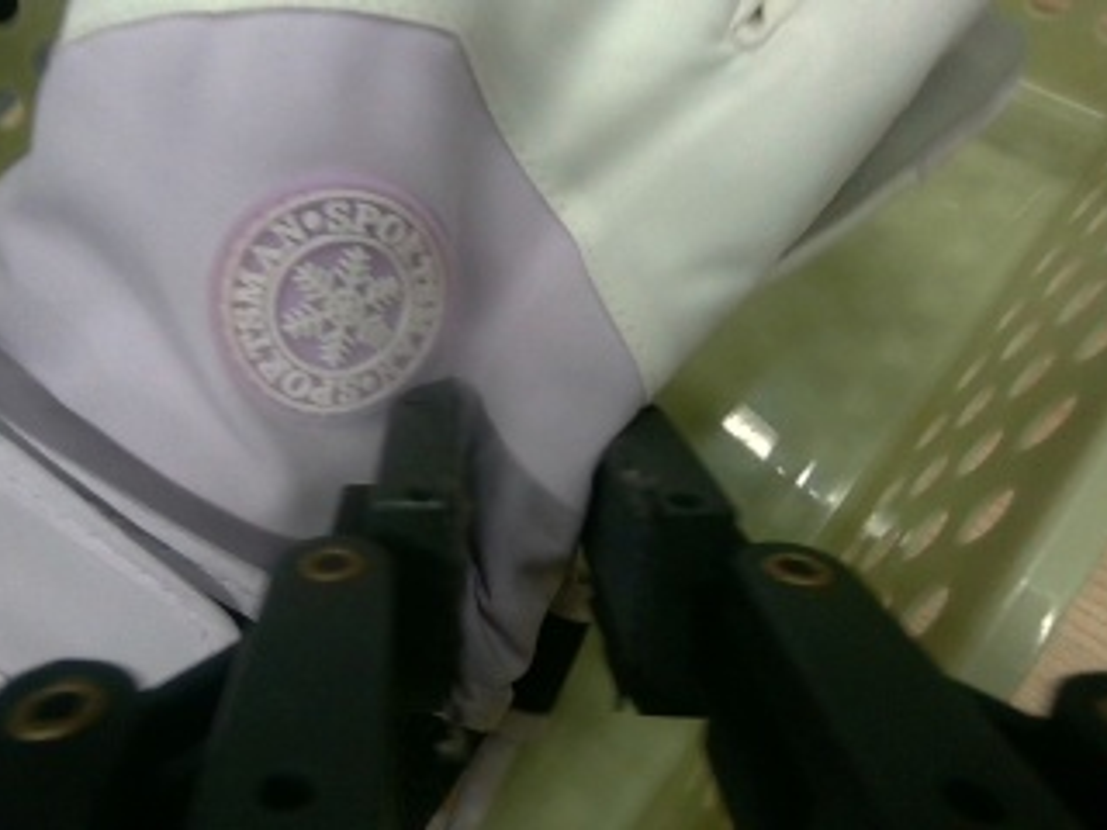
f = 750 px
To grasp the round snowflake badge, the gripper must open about 2.8 cm.
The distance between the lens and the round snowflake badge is 9.2 cm.
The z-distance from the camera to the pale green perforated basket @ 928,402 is 16.1 cm.
